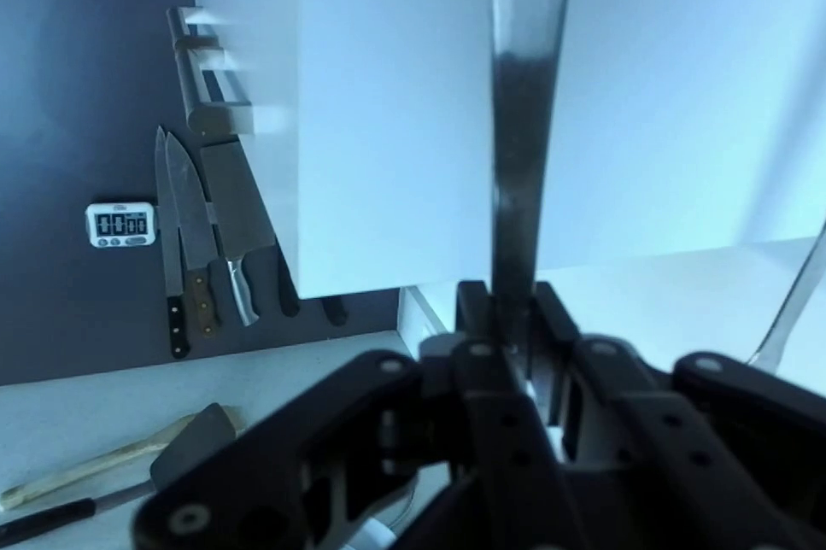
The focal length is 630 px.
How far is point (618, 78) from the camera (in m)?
0.267
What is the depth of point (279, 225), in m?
0.297
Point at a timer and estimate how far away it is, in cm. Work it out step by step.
Position in the image: (120, 225)
Opposite edges: (120, 202), (121, 246)
Size in the image = √((121 - 120)² + (246 - 202)²) = 44 px
Actual size ≈ 6.4 cm
Depth = focal length × actual size / size in the image = 630 × 6.4 / 44 = 91.6 cm
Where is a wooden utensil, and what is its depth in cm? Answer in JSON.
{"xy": [100, 464], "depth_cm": 80.5}
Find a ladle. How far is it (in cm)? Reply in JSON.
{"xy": [521, 142], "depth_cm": 12.5}
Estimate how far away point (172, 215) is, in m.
0.896
